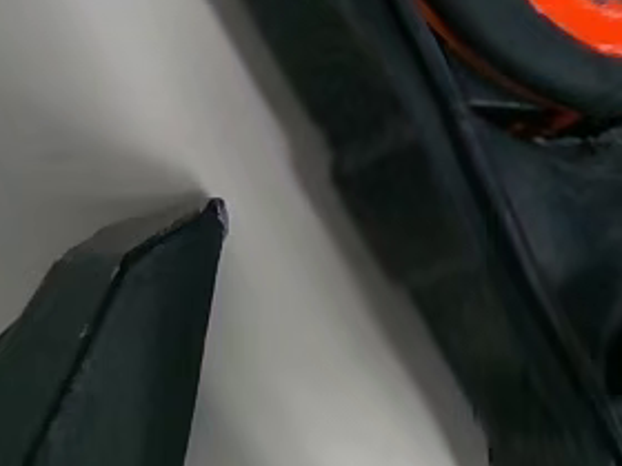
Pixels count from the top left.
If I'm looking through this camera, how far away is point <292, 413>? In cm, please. 10.4cm
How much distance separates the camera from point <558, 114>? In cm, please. 10.8cm
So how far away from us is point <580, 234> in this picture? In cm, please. 10.4cm
